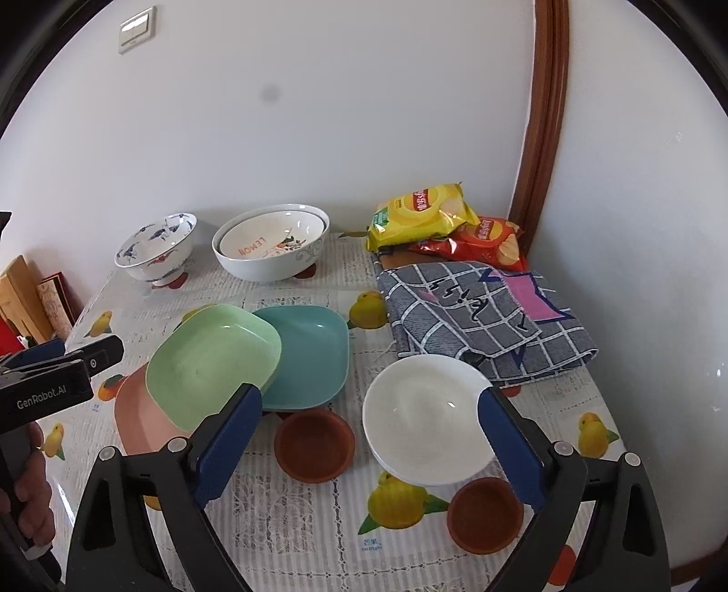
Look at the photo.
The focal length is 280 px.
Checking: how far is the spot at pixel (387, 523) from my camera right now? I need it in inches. That's 7.6 inches.
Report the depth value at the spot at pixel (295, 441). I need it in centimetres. Close to 23.0 centimetres.
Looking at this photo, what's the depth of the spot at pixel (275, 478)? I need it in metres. I'd say 0.217 metres.
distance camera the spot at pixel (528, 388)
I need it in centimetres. 29.1 centimetres.
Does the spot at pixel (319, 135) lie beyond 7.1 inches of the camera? Yes
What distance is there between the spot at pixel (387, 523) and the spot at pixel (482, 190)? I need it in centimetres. Best guess: 61.4 centimetres.
